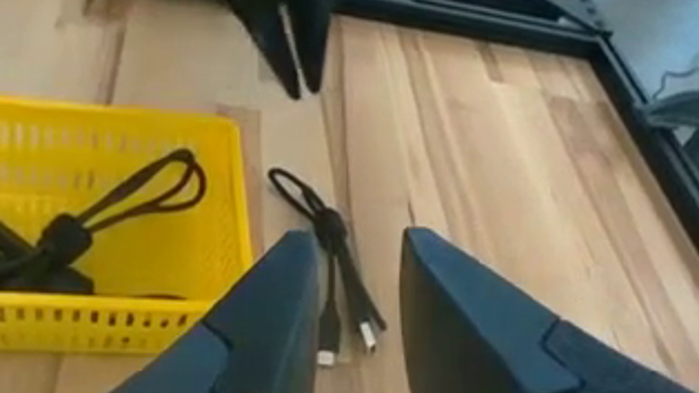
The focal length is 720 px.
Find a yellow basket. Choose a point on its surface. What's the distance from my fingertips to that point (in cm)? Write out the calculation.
Where the fingertips would meet: at (366, 258), depth ≈ 10.9 cm
Yellow basket: at (14, 156), depth ≈ 35.5 cm
Forward = object depth - fingertip depth = 35.5 - 10.9 = 24.6 cm
Right of the fingertips ≈ -14.9 cm
Down from the fingertips ≈ -0.8 cm
Total distance = sqrt(forward^2 + right^2 + down^2) = sqrt(24.6^2 + (-14.9)^2 + (-0.8)^2) = 28.8 cm
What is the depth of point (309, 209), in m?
0.412
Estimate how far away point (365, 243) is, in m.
0.407
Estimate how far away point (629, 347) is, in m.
0.399
